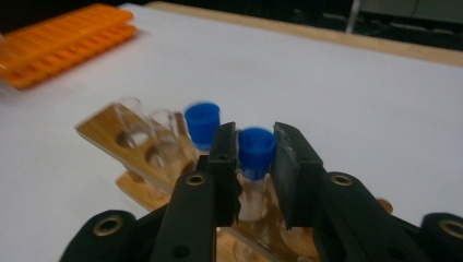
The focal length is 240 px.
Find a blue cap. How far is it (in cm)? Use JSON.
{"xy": [256, 139], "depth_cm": 9.3}
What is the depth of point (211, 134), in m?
0.089
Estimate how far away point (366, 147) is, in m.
0.243
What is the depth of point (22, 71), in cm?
36.0
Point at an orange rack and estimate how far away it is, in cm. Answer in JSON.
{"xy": [44, 48], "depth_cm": 37.1}
